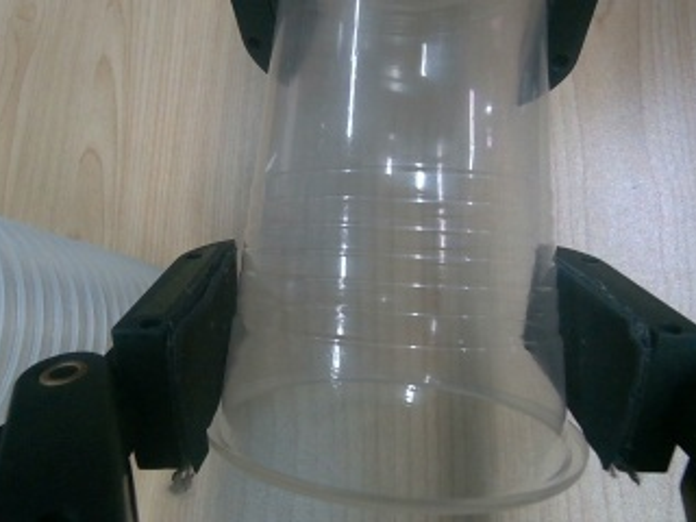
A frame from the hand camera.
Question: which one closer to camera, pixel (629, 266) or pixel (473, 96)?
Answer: Pixel (473, 96) sits closer.

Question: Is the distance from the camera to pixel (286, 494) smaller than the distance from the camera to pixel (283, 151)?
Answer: No

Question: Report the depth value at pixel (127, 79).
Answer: Approximately 22.8 centimetres.

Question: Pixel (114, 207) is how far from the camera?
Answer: Around 21.2 centimetres.

